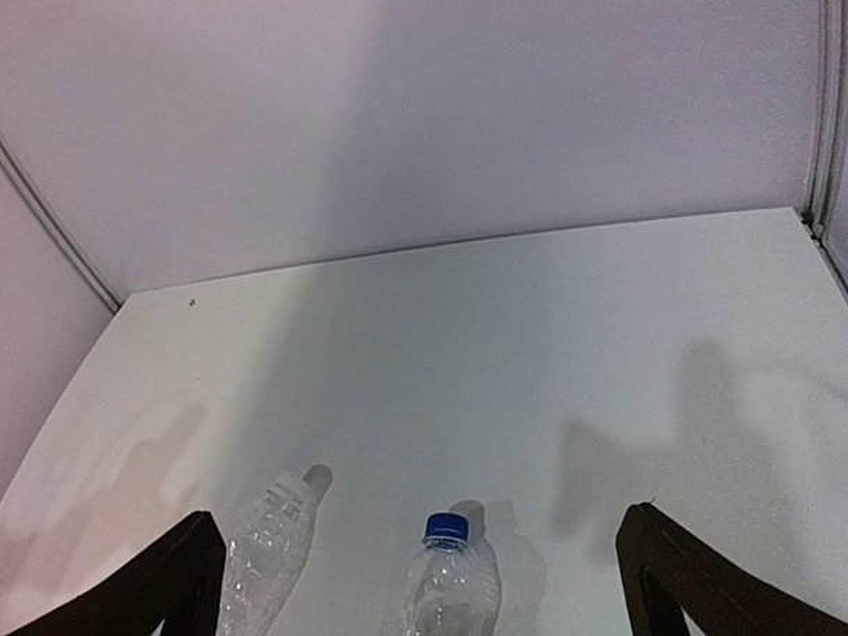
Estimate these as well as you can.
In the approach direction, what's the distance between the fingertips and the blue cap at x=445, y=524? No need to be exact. 15 centimeters ahead.
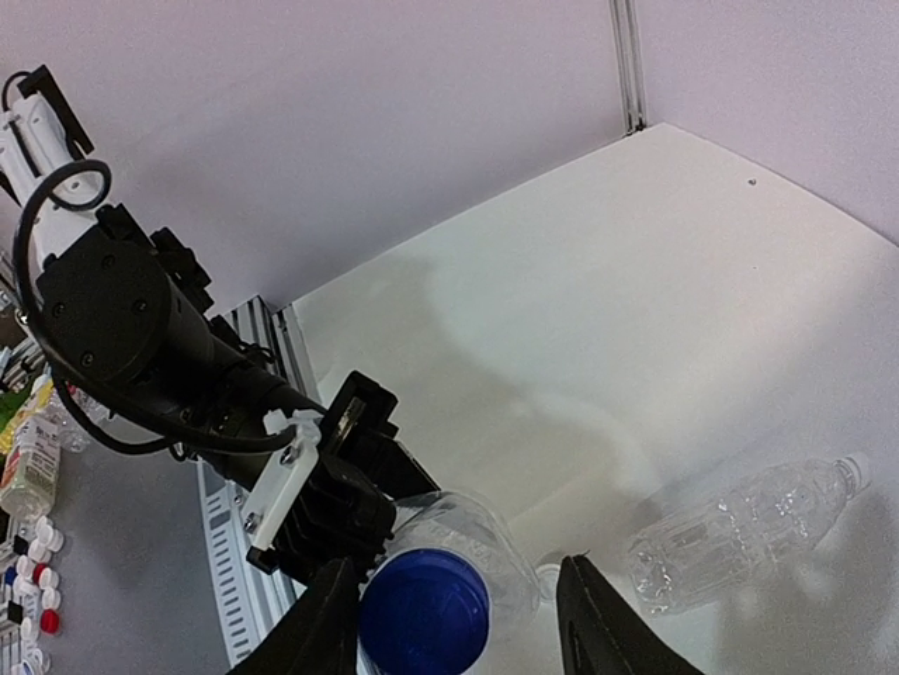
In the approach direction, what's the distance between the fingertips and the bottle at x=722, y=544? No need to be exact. 14 centimeters ahead.
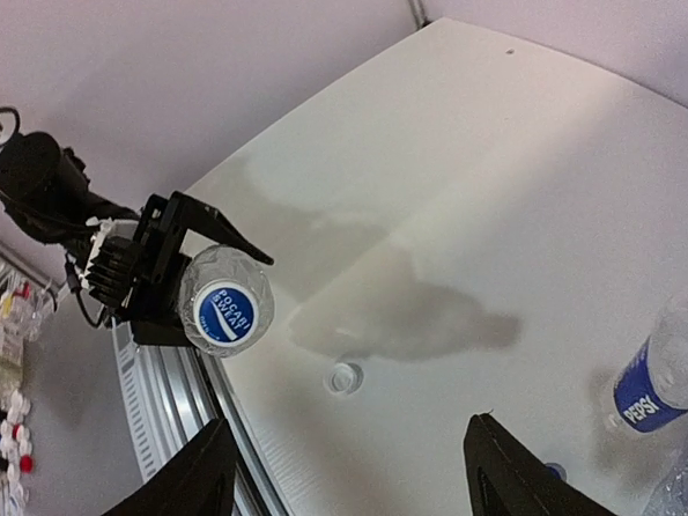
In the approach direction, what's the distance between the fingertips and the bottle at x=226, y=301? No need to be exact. 8 centimeters ahead.
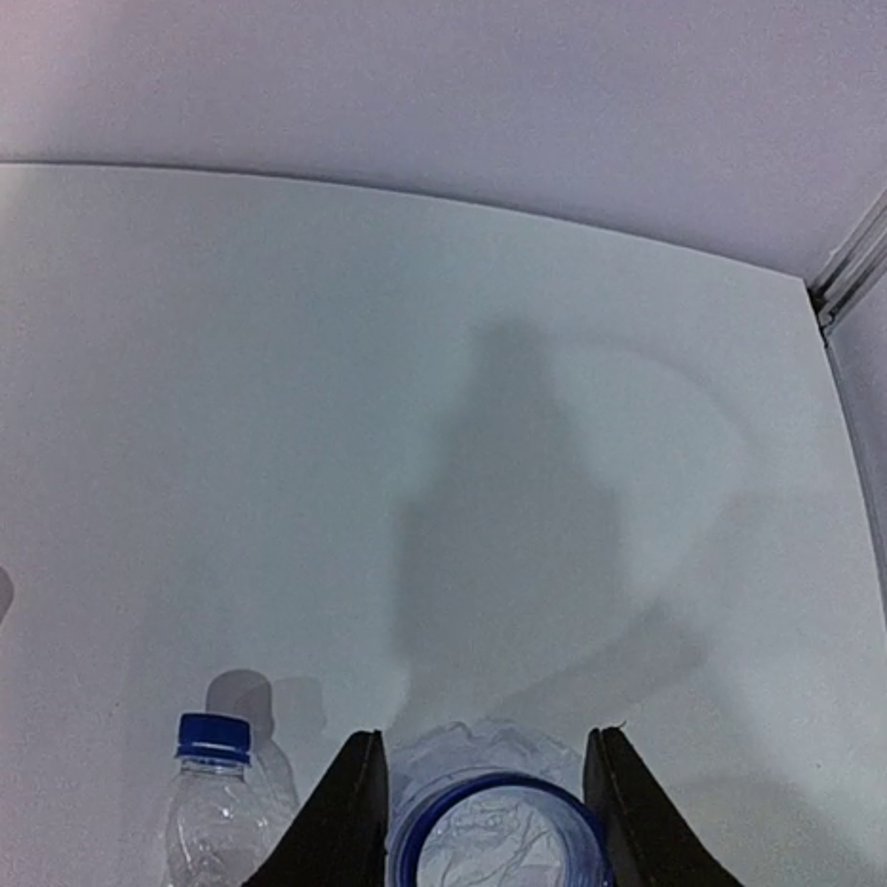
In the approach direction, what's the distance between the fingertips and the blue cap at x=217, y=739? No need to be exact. 9 centimeters ahead.
